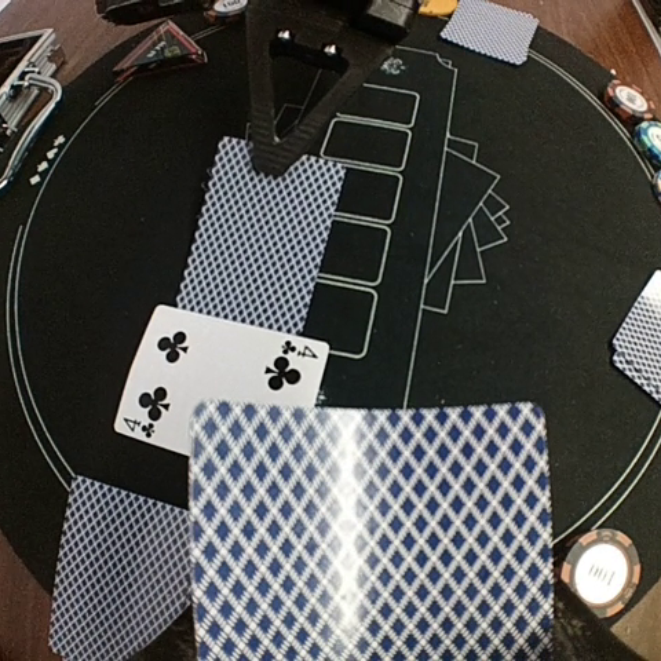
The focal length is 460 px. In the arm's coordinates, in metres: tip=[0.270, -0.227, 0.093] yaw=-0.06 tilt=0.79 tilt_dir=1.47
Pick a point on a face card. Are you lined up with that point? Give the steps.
Face card: at (196, 357)
Going straight down, the gripper lands at: (388, 584)
Gap right in the picture ≈ -0.081 m
Gap up in the picture ≈ 0.079 m
Picture right, in the arm's axes = (cos(yaw), sin(yaw)) = (cos(-0.06), sin(-0.06)) = (0.998, -0.060)
Picture up, in the arm's axes = (-sin(yaw), cos(yaw)) = (0.060, 0.998)
Move = gap right × picture right + gap up × picture up = -0.081 × (0.998, -0.060) + 0.079 × (0.060, 0.998) = (-0.076, 0.084) m
Target = tip + move = (0.270, -0.227) + (-0.076, 0.084) = (0.194, -0.143) m
Length of the move = √((-0.076)² + 0.084²) = 0.113 m
Lined up (within 0.02 m)? 0.113 ≥ 0.02, so no
